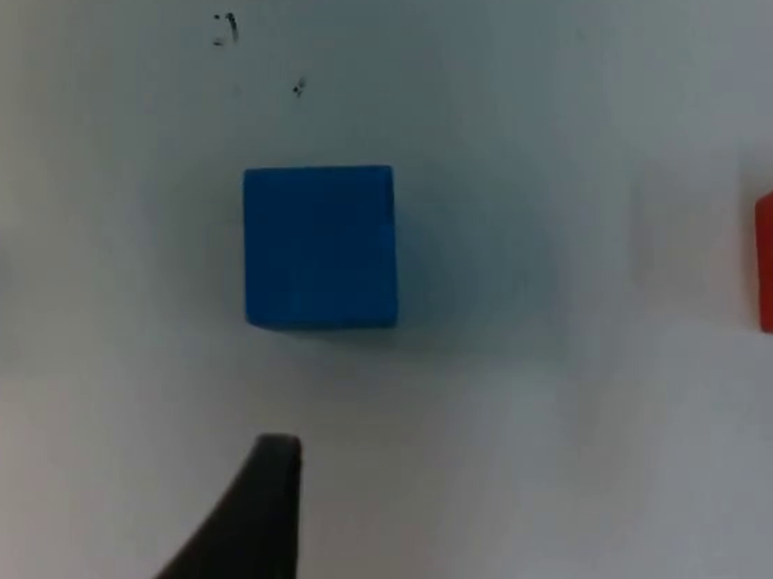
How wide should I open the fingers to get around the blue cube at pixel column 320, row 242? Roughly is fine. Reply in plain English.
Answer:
The blue cube at pixel column 320, row 242: about 5 cm.
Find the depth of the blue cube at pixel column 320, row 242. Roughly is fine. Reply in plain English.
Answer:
27 cm from the camera.
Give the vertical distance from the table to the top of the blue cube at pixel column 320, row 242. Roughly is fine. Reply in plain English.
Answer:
Its top is 5 cm up.
